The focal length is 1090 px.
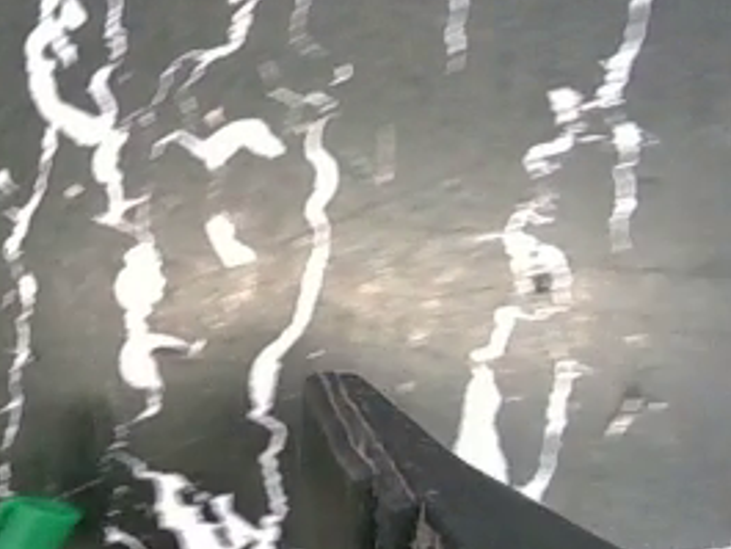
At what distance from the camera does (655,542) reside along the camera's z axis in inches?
8.71

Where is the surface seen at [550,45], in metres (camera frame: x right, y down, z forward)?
(0.036, -0.046, 0.228)

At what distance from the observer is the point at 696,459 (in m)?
0.223

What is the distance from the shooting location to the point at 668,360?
0.224 meters

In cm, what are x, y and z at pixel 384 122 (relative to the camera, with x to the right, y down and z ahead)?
(0.3, -3.1, 22.3)

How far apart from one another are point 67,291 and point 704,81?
0.442ft

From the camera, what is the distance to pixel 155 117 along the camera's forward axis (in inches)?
8.61

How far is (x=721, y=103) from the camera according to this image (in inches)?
9.05

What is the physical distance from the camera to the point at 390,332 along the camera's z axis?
8.65 inches

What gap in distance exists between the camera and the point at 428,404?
21.9 centimetres

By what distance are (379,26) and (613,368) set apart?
0.083m

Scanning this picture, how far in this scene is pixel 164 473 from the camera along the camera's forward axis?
21.3cm

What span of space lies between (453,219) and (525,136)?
0.022 m

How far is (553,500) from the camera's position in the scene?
220 millimetres

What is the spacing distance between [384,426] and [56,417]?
0.368ft

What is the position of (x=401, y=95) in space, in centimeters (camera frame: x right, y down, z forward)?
(0.7, -3.6, 22.4)

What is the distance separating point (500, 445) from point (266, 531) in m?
0.049

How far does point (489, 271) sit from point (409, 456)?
0.116 m
